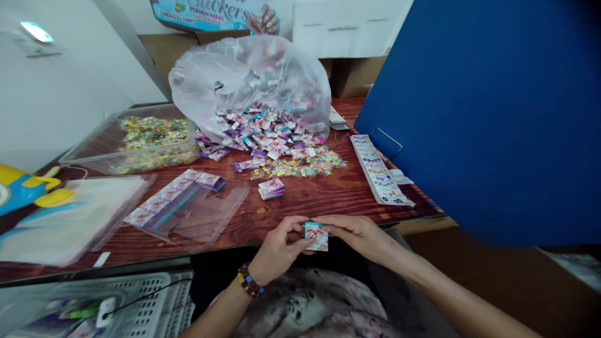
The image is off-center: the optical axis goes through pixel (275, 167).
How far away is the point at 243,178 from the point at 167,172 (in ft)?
0.924

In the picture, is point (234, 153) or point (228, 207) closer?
point (228, 207)

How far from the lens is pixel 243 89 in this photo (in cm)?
59.2

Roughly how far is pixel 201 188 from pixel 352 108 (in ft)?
2.995

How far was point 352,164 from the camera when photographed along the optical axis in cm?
49.8

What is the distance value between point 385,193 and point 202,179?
19.17 inches

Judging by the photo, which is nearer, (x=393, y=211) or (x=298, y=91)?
(x=393, y=211)

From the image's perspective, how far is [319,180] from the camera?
0.450 m

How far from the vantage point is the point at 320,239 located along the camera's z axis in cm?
26.8

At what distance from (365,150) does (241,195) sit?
1.468ft

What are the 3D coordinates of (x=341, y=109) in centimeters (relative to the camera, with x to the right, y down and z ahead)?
(36.2, -42.4, 81.4)

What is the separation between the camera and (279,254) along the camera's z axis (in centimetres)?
23.4

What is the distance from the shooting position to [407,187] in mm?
422

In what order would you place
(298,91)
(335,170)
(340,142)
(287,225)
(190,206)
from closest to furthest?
(287,225) → (190,206) → (335,170) → (298,91) → (340,142)

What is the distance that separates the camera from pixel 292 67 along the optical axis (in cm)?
52.1

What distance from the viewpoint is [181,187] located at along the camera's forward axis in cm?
39.5

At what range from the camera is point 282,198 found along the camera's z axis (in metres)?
0.409

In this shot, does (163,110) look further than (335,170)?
Yes

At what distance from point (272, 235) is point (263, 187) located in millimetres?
160

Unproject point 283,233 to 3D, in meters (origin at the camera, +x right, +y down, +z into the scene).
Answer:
(0.013, 0.148, 0.251)

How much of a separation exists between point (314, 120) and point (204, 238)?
600 mm

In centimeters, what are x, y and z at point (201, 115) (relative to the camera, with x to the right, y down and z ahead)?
(-24.6, -23.3, 49.5)

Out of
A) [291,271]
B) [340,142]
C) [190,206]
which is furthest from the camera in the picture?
[340,142]
